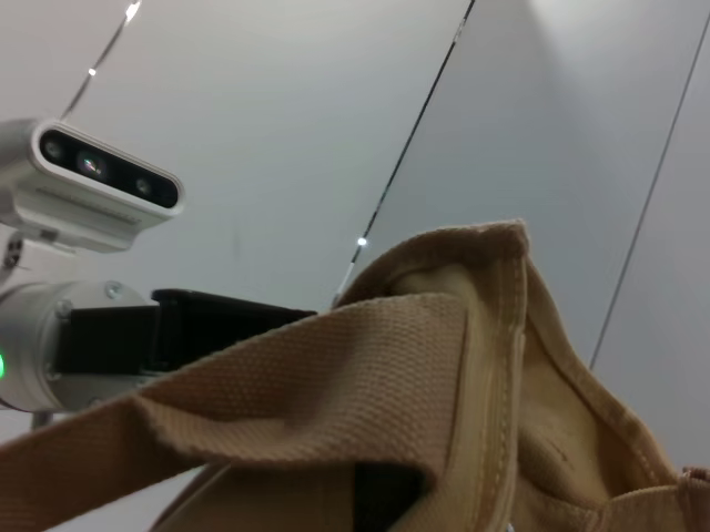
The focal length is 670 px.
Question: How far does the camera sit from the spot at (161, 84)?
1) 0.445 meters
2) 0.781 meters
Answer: 2)

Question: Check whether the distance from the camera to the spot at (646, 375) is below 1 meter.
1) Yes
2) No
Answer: 1)

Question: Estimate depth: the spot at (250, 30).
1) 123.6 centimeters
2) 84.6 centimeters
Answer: 2)

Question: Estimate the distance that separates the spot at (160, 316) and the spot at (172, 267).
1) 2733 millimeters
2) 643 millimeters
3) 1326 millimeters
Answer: 2)

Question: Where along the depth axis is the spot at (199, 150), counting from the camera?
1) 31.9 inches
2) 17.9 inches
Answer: 1)

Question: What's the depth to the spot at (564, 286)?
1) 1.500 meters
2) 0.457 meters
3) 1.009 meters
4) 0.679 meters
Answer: 4)

